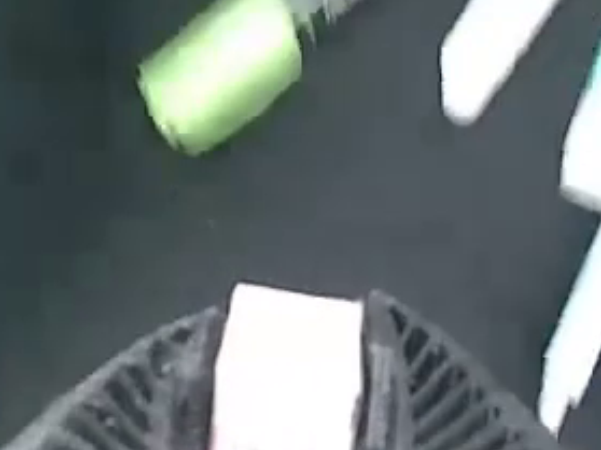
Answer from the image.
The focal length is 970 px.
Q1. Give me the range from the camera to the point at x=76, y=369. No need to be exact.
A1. ~24cm

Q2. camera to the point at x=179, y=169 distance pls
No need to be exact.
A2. ~24cm

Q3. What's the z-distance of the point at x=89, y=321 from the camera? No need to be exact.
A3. ~24cm

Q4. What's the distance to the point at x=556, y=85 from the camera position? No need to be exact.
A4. ~25cm

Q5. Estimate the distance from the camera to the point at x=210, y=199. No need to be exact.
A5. ~24cm

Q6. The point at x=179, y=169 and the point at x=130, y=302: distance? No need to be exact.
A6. ~3cm

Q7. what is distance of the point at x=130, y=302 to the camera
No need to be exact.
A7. ~24cm

